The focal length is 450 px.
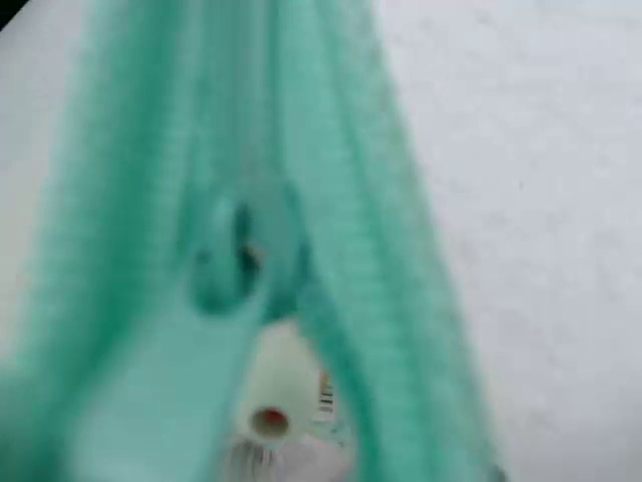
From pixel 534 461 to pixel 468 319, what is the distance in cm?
7.2

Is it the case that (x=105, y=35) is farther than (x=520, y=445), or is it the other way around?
(x=105, y=35)

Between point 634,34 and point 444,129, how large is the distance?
11.4 cm

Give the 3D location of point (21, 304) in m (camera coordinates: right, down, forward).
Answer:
(-0.191, 0.041, 0.288)

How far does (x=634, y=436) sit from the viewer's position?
212 mm

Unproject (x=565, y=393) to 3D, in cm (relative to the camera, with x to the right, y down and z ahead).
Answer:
(11.8, 7.4, 22.1)

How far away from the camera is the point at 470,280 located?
0.240m

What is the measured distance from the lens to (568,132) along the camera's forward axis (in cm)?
24.5

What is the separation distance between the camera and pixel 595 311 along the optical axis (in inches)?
8.86

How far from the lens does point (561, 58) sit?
0.253m

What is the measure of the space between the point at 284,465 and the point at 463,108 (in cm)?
20.7

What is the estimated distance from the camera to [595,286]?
0.227 metres

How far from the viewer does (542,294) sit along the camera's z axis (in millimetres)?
231

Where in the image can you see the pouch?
[402, 250]

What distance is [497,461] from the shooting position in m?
0.216

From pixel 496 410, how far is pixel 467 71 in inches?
7.27
